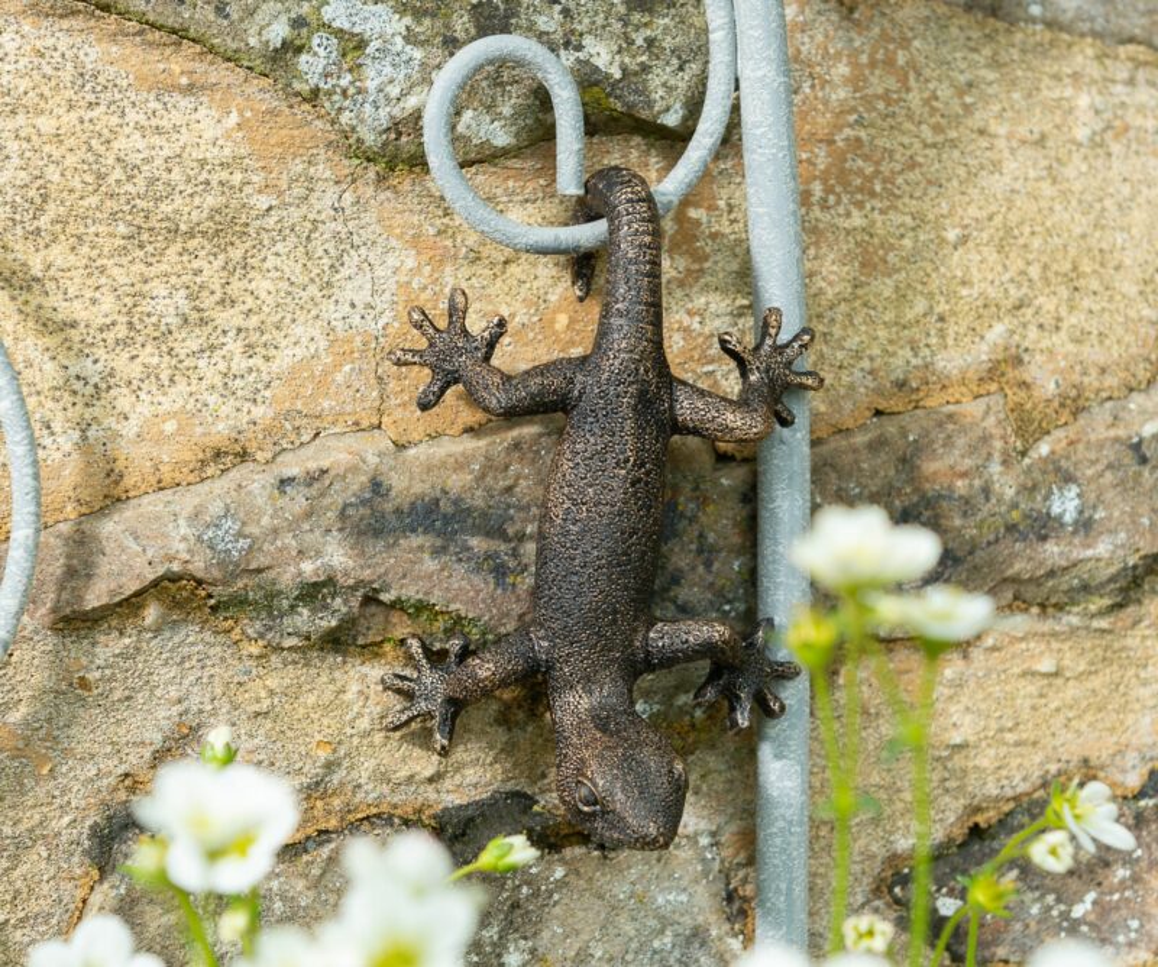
In real life, the bronze gecko figurine near (608, 533) is about 17.5 cm long.
For the white flower near (219, 824), the width is 2.9 cm.
In this photo, of the bronze gecko figurine near (608, 533) and the white flower near (219, 824), the more distant one is the bronze gecko figurine.
The bronze gecko figurine near (608, 533) has a width of 10.0 cm.
